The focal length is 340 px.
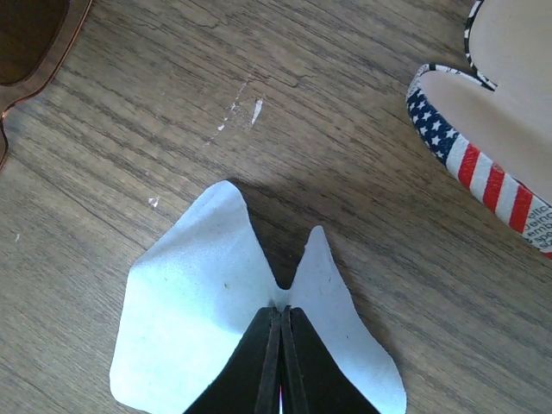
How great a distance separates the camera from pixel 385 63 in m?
0.14

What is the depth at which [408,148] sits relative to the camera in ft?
0.47

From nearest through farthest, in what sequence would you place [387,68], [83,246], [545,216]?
[545,216], [387,68], [83,246]

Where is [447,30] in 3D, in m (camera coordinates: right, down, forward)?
(0.072, -0.073, 0.138)

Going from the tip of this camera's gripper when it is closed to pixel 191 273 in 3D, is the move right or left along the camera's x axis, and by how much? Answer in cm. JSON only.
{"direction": "left", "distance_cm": 3.7}

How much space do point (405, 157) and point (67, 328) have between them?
0.18m

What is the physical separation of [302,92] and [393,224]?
70 millimetres

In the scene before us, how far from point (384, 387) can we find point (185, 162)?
133 millimetres

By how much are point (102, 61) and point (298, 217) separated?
0.12 meters

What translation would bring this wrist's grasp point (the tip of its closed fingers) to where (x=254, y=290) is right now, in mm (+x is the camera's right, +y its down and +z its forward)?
(-10, 0, 43)

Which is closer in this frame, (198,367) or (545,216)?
(545,216)

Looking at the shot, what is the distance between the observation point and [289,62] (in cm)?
14.7

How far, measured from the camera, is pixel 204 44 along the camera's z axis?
15.0 centimetres

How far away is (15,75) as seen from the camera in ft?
0.48

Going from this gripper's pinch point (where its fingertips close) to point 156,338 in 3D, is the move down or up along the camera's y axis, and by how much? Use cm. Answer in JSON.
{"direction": "down", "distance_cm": 2.8}

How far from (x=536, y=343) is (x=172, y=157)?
7.11 inches

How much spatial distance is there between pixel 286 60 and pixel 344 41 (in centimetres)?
2.6

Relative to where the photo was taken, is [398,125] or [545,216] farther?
[398,125]

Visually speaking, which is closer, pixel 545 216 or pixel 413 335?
pixel 545 216

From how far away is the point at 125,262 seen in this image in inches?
6.41

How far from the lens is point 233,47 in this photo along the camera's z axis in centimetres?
14.9

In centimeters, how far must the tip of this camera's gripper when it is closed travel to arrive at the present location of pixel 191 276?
6.3

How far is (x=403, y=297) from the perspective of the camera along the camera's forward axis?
0.490 ft

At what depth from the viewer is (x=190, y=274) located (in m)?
0.15

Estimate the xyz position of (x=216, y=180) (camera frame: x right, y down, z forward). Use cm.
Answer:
(-2.6, -1.2, 15.4)

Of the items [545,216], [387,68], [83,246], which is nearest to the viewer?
[545,216]

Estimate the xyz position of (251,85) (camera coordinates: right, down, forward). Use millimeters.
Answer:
(-10, -54, 149)
